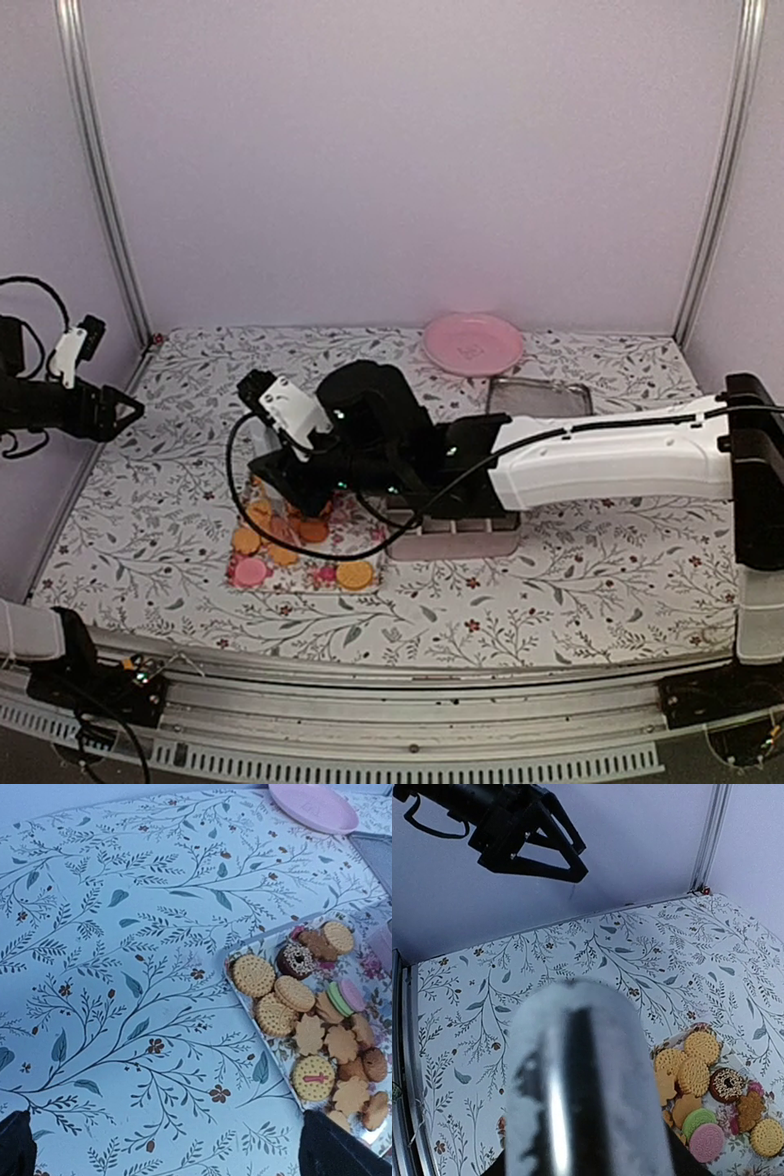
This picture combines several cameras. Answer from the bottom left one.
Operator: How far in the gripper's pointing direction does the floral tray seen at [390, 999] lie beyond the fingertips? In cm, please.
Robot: 23.7
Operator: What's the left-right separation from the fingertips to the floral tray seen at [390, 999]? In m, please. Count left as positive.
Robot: -0.290
